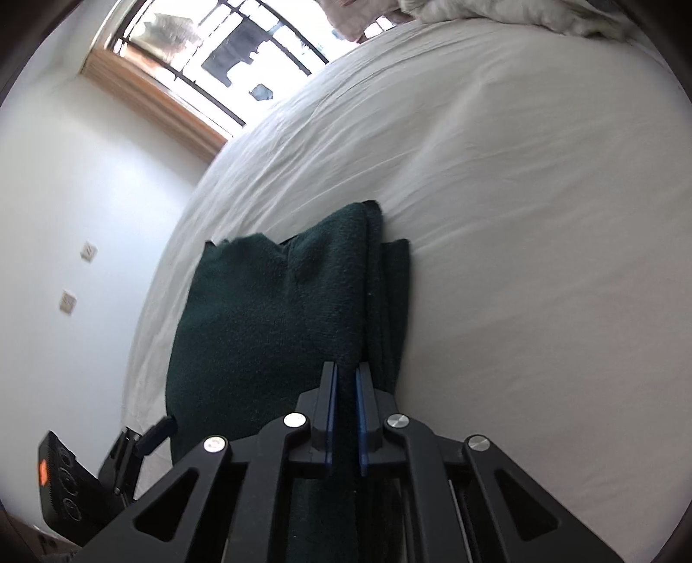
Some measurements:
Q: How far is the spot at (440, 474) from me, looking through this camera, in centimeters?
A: The camera is 5.3 cm from the spot at (440, 474).
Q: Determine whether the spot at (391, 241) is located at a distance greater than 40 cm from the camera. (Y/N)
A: N
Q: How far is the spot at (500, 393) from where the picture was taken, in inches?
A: 4.4 in or so.
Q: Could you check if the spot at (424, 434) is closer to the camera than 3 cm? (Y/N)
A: N
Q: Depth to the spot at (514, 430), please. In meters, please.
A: It's roughly 0.099 m from the lens.
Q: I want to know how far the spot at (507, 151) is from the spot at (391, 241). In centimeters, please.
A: They're about 12.7 cm apart.
